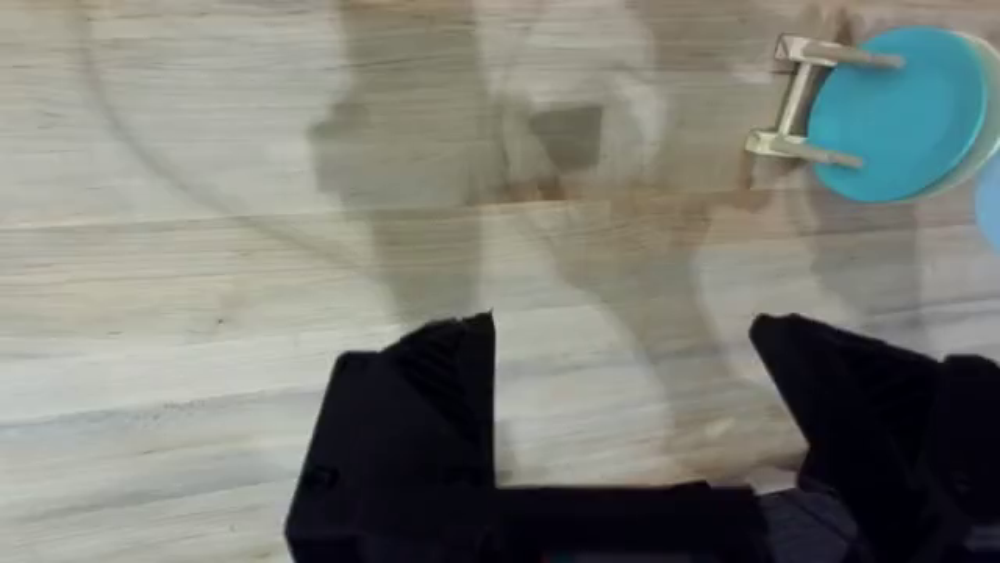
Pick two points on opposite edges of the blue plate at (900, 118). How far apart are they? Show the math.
True size ≈ 9.9 cm
Opposite edges: (854, 66), (945, 171)
Size in the image = √((945 − 854)² + (171 − 66)²) = 139 px
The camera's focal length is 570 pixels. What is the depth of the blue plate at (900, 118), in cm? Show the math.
Distance from the camera = focal length × true size ÷ size in the image = 570 × 9.9 ÷ 139 = 40.6 cm
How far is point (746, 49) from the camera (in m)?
0.416
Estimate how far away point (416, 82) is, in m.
0.369
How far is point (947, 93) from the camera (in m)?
0.357
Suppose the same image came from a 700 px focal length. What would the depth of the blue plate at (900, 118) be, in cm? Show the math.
Distance from the camera = focal length × true size ÷ size in the image = 700 × 9.9 ÷ 139 = 49.9 cm
